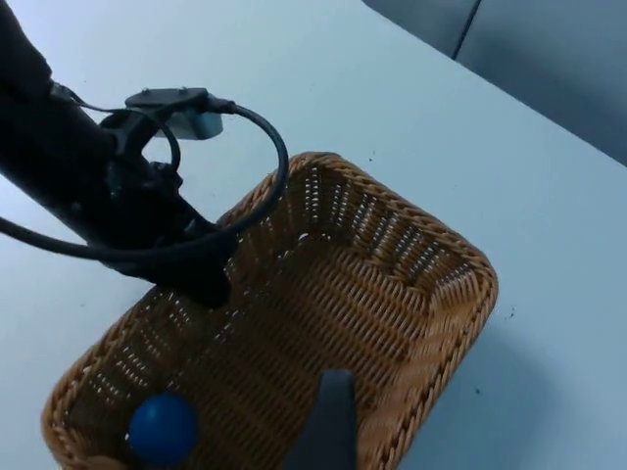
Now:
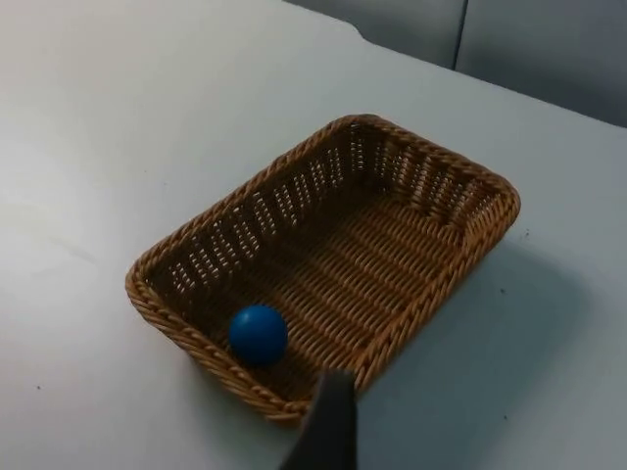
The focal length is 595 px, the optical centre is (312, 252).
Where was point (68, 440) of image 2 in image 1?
out of view
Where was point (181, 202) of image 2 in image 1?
hidden
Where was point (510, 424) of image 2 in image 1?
out of view
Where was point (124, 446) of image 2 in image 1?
out of view
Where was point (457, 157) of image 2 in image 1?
[429, 219]
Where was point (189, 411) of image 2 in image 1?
out of view
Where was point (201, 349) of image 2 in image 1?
out of view
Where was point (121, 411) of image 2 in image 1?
out of view
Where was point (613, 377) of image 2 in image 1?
out of view
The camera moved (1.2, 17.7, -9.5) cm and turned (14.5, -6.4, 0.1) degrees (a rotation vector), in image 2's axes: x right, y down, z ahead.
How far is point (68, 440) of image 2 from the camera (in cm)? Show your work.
In image 1: out of view, so can't triangulate
Depth ≈ 42.8 cm
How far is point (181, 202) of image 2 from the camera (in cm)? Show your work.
In image 1: hidden, so can't triangulate
Depth ≈ 59.8 cm
